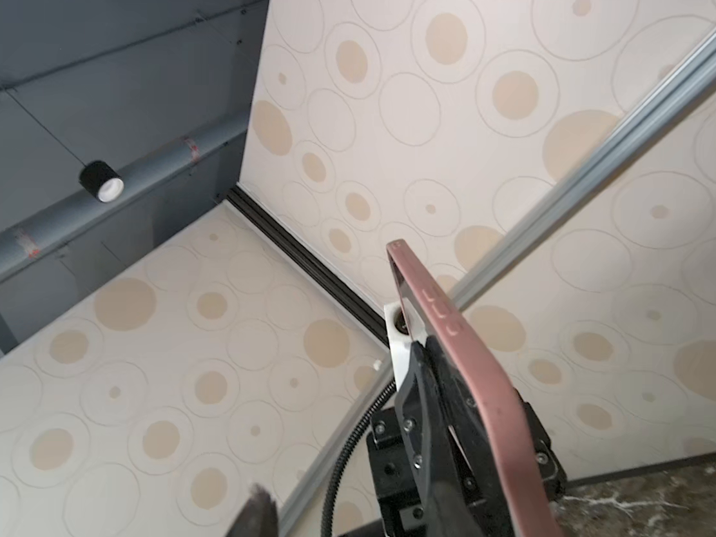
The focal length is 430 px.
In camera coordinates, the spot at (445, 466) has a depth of 21 cm.
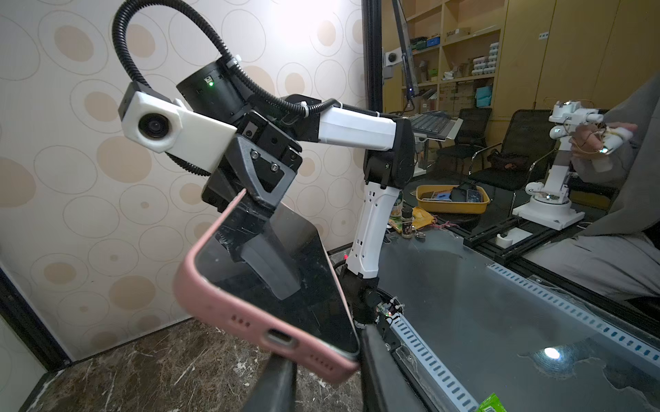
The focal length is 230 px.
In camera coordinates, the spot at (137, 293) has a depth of 66 cm.
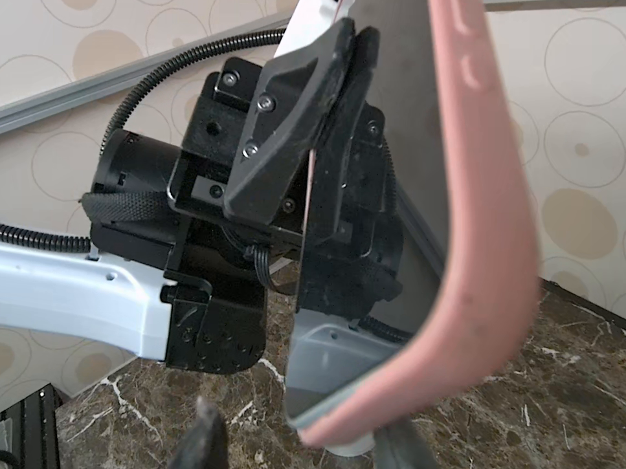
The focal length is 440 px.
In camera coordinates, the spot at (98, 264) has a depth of 27 cm.
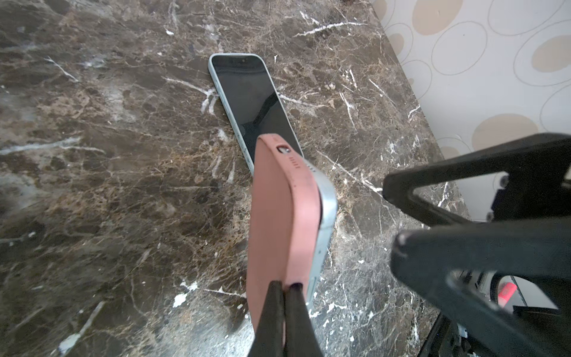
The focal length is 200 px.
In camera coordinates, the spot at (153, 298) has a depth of 15 cm.
